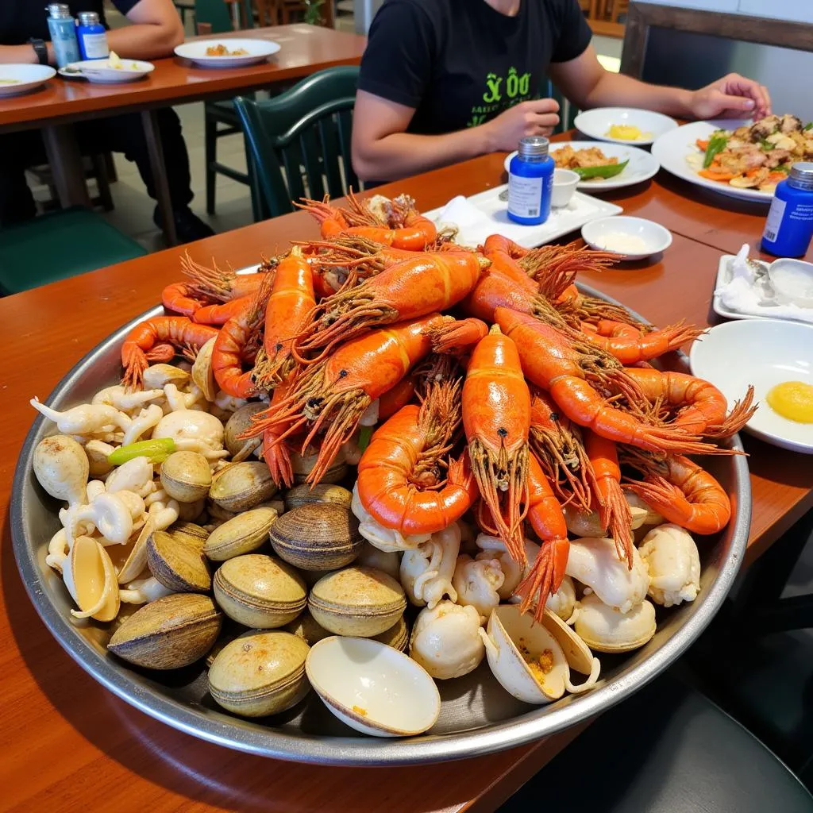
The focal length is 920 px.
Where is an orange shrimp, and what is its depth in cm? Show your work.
Pixel: (498, 434)
Edges: (492, 327), (514, 560)
Apparent size = sqrt((514 - 492)^2 + (560 - 327)^2) = 234 px
Real size ≈ 16.4 cm
Depth = focal length * real size / apparent size = 920 * 16.4 / 234 = 64.5 cm
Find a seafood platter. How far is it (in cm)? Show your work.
Pixel: (382, 497)
Edges: (12, 519), (746, 474)
Apparent size = sqrt((746 - 12)^2 + (519 - 474)^2) = 735 px
Real size ≈ 52.2 cm
Depth = focal length * real size / apparent size = 920 * 52.2 / 735 = 65.3 cm
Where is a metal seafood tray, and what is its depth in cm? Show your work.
Pixel: (307, 718)
Edges: (28, 594), (666, 668)
Apparent size = sqrt((666 - 28)^2 + (668 - 594)^2) = 642 px
Real size ≈ 41.4 cm
Depth = focal length * real size / apparent size = 920 * 41.4 / 642 = 59.3 cm
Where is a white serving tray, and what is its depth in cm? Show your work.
Pixel: (518, 231)
Edges: (430, 219), (622, 209)
Apparent size = sqrt((622 - 430)^2 + (219 - 209)^2) = 192 px
Real size ≈ 22.2 cm
Depth = focal length * real size / apparent size = 920 * 22.2 / 192 = 106.4 cm
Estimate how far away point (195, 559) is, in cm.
62.9
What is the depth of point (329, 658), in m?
0.60
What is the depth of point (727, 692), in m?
0.93
